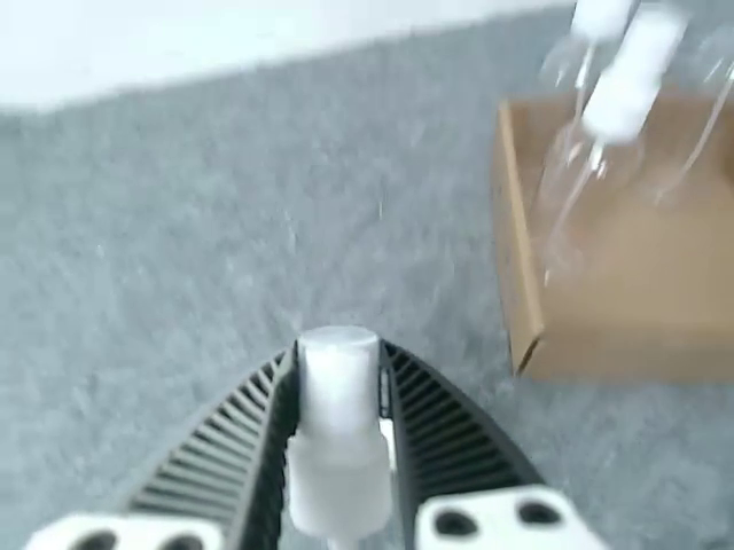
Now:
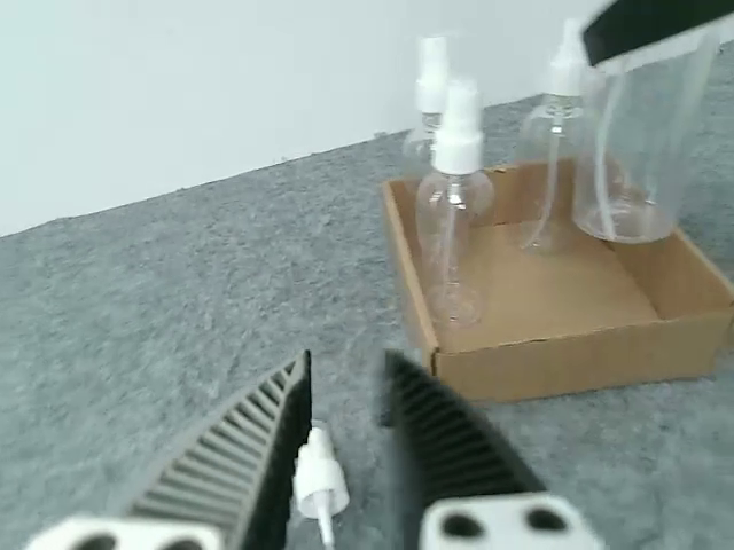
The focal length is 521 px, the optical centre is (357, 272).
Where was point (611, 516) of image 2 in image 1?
[683, 512]
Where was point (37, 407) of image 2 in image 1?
[123, 314]
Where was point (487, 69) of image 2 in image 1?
out of view
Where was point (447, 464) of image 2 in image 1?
on the gripper
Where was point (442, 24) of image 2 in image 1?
out of view
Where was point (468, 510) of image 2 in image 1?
on the gripper
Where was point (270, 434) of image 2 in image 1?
on the gripper
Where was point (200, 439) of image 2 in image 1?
on the gripper
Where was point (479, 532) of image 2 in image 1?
on the gripper
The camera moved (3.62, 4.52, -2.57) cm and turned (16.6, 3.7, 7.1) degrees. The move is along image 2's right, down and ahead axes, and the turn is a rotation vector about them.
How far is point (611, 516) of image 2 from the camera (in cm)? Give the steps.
In image 1: (683, 512)
Lens distortion: small
With the camera's turn undone = (683, 512) rotated by (-16.6, -3.7, -7.1) degrees = (734, 662)
Shift in y = 662 − 516 = 146 px
Pixels from centre = 662 − 272 = 390 px
Depth = (focal length × move down − pixels from centre × move ahead) / shift = (521 × 4.52 − 390 × (-2.57)) / 146 = (2354.92 − (-1002.3)) / 146 = 3357.22 / 146 = 23.0 cm
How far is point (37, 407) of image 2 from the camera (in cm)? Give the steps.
In image 1: (123, 314)
Lens distortion: small
With the camera's turn undone = (123, 314) rotated by (-16.6, -3.7, -7.1) degrees = (78, 514)
Shift in y = 514 − 407 = 107 px
Pixels from centre = 514 − 272 = 242 px
Depth = (focal length × move down − pixels from centre × move ahead) / shift = (521 × 4.52 − 242 × (-2.57)) / 107 = (2354.92 − (-621.94)) / 107 = 2976.86 / 107 = 27.8 cm
